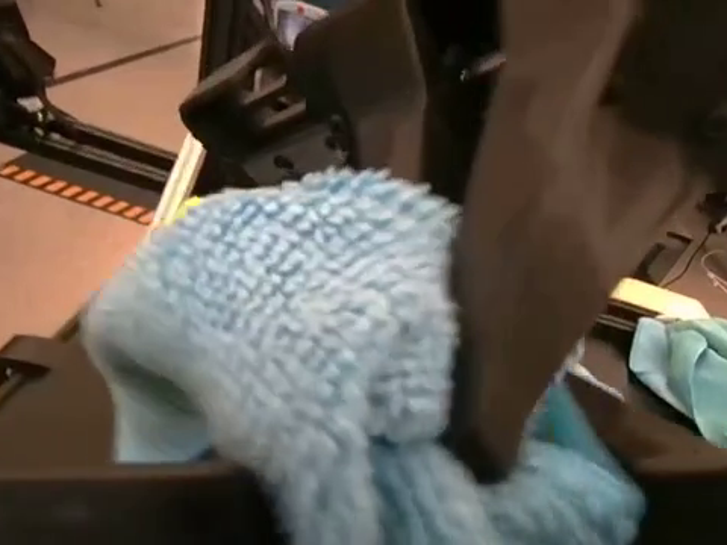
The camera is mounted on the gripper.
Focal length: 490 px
What's the range from the camera to the point at [520, 303]? In m, please. A rough figure will do.
0.06
Any idea how far the point at [695, 305] is from the point at [592, 150]? In m, please. A rough figure will do.
0.86
Any idea how far the point at [492, 150] is from the point at [520, 303]? In m, please. A rough figure will do.
0.02
Farther one, the point at [592, 150] or the point at [71, 442]?
point at [71, 442]
nearer the camera? the point at [515, 223] or the point at [695, 305]
point at [515, 223]
Estimate, in the real 3D scene, the distance from the point at [71, 442] to the point at [515, 223]. In m, please. A rough figure will do.
0.36
How far back from the lens is the point at [492, 150]? In m, please. A rough figure will do.
0.06
What distance is the point at [170, 457] from the camera at? In m, please. A rough figure will do.
0.07
